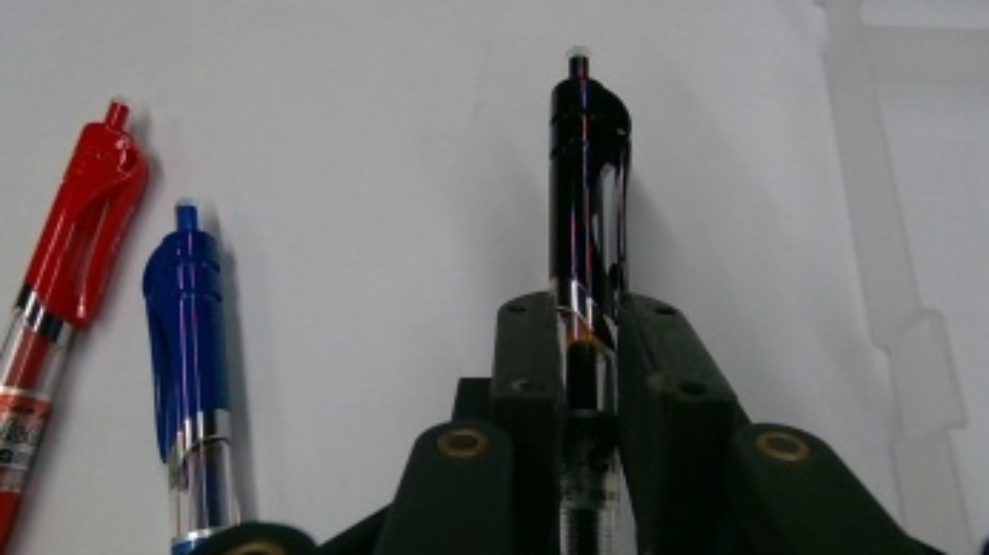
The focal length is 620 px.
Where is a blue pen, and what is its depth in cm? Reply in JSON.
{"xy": [184, 290], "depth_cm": 13.2}
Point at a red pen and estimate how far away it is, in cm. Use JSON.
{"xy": [101, 193], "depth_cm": 14.4}
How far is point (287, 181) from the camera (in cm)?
15.5
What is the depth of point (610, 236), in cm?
10.1
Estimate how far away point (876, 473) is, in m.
0.125
